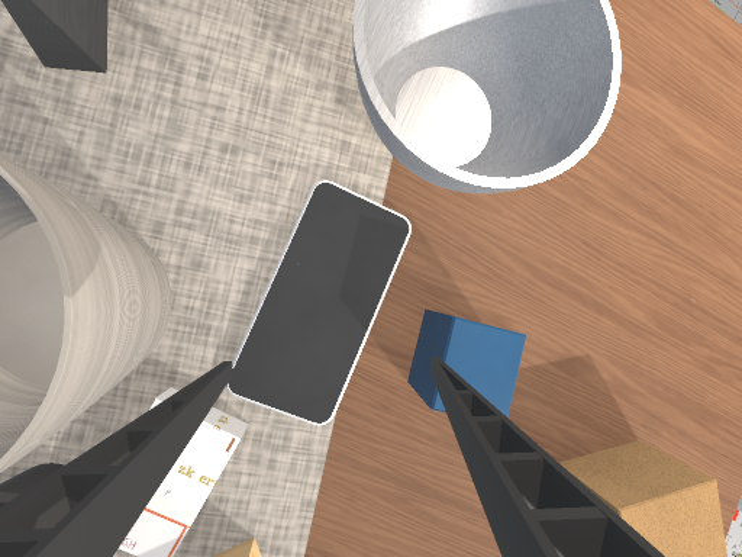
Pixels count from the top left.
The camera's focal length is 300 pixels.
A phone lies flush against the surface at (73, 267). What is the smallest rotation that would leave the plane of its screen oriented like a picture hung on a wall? Roughly 4°
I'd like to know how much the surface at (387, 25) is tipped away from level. Roughly 65°
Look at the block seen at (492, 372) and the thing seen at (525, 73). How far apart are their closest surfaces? Roughly 2.6 inches
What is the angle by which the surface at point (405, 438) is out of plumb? Roughly 90°
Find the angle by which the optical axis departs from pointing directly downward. Roughly 9°
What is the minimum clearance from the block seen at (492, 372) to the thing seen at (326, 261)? Roughly 1.2 inches
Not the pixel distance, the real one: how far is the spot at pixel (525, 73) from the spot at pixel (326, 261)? Roughly 6.9 inches
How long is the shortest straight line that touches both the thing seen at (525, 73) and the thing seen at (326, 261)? Roughly 1.1 inches
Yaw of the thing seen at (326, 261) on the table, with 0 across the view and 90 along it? Roughly 67°
